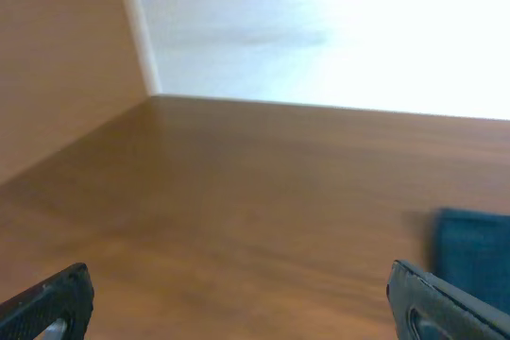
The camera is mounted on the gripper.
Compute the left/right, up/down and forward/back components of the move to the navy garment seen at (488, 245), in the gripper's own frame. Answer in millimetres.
It's 234 millimetres to the right, 119 millimetres down and 158 millimetres forward in the gripper's frame.
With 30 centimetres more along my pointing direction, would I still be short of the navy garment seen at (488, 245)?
no
